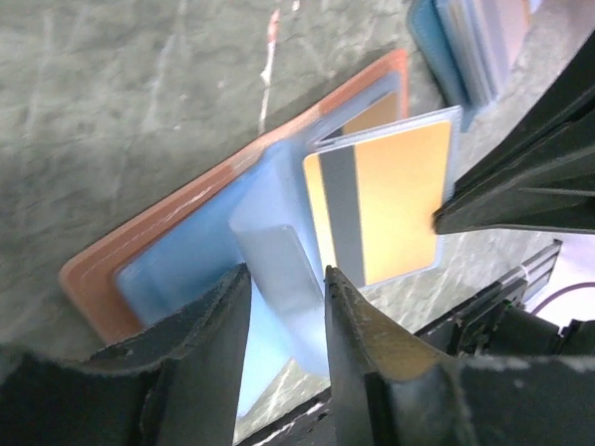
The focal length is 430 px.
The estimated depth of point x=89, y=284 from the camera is 12 cm.
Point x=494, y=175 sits 17 cm from the camera.
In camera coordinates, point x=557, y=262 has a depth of 69 cm.
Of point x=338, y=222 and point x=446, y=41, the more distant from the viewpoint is point x=446, y=41.
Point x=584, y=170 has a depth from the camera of 17 cm.
